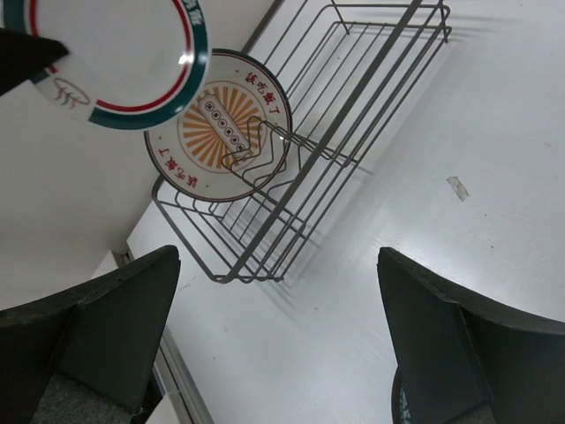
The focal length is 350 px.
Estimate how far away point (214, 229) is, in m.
0.551
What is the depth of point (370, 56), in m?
0.499
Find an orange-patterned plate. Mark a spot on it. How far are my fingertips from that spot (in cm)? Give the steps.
Where the fingertips would meet: pixel (276, 254), depth ≈ 14.9 cm
Orange-patterned plate: pixel (216, 150), depth ≈ 47.8 cm
Forward = object depth − fingertip depth = 47.8 − 14.9 = 32.9 cm
Right of the fingertips ≈ -9.5 cm
Down from the fingertips ≈ -10.0 cm
Straight-line distance = √(forward² + right² + down²) = √(32.9² + (-9.5)² + (-10.0)²) = 35.7 cm
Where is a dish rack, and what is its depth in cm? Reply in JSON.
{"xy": [348, 62], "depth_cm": 52.3}
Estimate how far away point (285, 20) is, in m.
0.692
